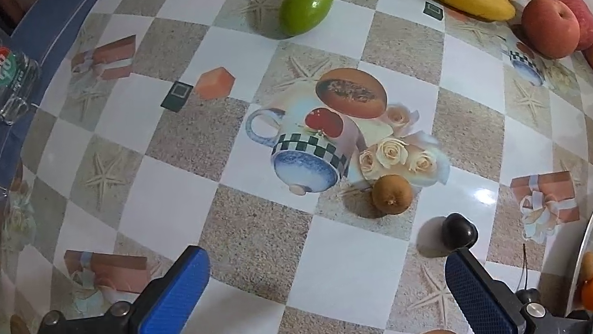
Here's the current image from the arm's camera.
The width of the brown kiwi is 0.027 metres.
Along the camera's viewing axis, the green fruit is 0.191 metres out.
